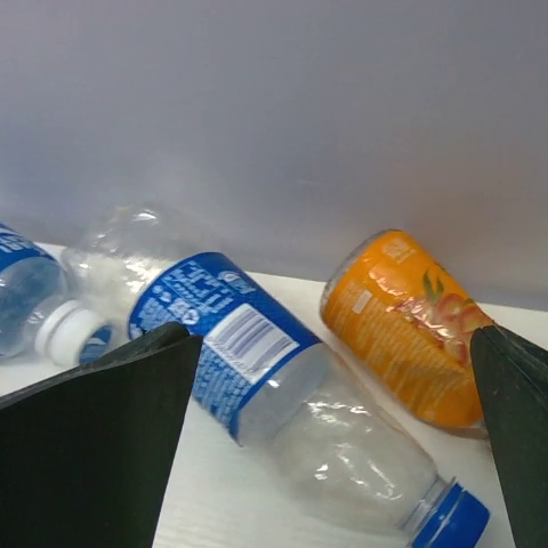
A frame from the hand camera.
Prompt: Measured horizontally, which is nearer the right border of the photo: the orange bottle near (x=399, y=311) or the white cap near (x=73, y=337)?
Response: the orange bottle

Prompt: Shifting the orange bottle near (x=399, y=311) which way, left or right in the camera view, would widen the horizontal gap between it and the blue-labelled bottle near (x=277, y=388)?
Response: right

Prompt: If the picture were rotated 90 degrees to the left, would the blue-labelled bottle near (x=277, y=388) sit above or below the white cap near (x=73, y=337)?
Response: above

